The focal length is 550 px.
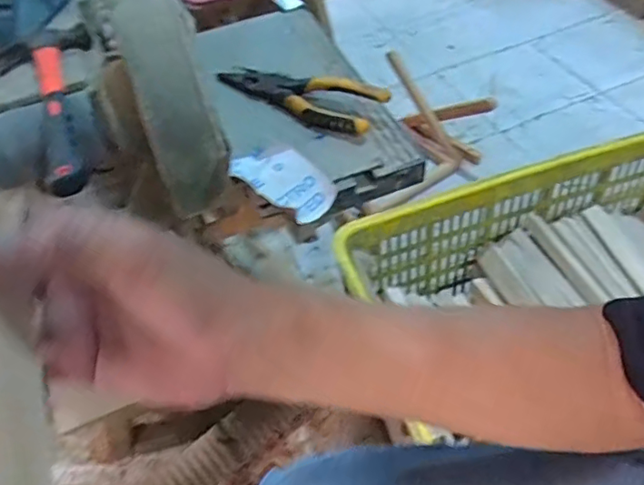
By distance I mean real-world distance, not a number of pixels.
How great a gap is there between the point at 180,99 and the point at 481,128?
100.0 cm

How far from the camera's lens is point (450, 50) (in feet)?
5.253

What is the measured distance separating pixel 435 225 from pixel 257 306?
23.38 inches

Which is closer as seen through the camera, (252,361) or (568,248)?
(252,361)

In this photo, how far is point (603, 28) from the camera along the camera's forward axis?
5.022 ft

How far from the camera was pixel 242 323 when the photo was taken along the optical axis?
247 millimetres

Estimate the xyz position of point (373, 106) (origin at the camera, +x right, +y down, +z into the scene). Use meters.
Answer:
(0.052, -0.135, 0.548)

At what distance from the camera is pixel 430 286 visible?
925 mm

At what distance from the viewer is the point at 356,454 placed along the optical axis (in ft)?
1.114

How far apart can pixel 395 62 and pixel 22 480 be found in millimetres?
1214

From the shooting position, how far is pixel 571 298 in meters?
0.766

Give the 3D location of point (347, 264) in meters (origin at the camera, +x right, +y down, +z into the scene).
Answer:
(0.033, 0.028, 0.710)

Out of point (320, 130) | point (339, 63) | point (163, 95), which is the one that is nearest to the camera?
point (163, 95)

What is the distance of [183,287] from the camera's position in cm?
23.5

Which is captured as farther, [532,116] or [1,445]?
[532,116]

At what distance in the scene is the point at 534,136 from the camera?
1.311 meters

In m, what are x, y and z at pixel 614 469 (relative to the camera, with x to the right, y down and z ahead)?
(0.173, 0.134, 0.325)

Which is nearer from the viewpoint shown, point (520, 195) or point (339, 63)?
point (339, 63)

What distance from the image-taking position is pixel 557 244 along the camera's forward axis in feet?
2.632

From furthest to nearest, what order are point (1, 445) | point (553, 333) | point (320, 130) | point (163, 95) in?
point (320, 130) > point (163, 95) > point (553, 333) > point (1, 445)

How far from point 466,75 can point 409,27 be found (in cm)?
35.0

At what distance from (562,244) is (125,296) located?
71.7 centimetres

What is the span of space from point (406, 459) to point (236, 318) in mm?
163
